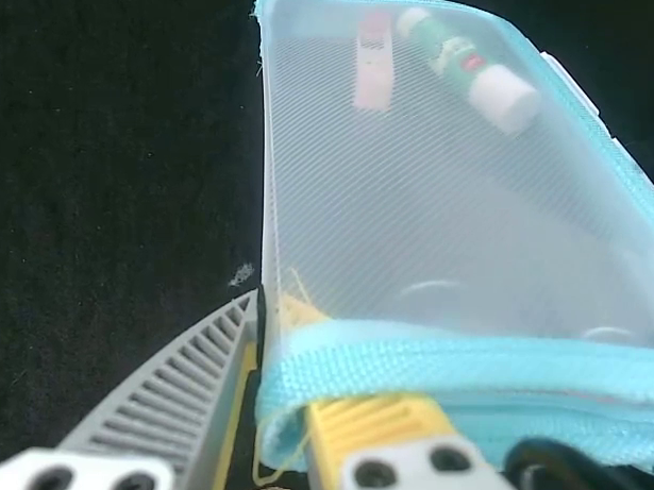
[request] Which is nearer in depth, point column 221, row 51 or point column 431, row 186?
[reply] point column 431, row 186
